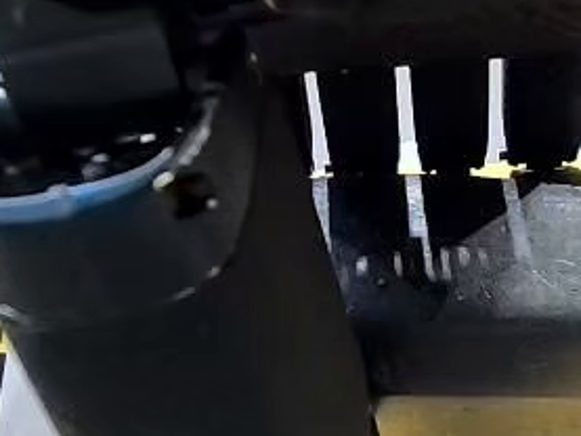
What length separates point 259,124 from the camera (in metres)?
0.065

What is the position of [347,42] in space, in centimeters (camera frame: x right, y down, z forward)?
(0.7, -2.0, 7.3)

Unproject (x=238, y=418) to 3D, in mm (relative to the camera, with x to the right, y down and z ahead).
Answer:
(-6, 21, 69)

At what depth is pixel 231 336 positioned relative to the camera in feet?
0.216

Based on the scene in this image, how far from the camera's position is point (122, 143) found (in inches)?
2.52

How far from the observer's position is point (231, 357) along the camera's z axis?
66 millimetres

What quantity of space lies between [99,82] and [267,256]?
23 millimetres

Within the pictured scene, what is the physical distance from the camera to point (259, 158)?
0.065 metres

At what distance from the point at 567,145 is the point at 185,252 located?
75 millimetres

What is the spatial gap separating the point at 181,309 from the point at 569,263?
58 millimetres

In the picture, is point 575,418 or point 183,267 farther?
point 575,418

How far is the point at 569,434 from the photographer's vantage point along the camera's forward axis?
86 mm

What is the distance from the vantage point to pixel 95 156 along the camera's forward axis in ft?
0.209

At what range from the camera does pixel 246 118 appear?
6.4 centimetres

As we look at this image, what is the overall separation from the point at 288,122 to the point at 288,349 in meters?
0.025

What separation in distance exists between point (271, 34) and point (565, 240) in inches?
2.15

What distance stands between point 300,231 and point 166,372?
2.0 centimetres

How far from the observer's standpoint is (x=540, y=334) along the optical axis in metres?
0.083

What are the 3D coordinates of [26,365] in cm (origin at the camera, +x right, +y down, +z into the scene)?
(-2.5, 1.4, 6.5)

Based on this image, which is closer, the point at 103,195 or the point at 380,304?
the point at 103,195
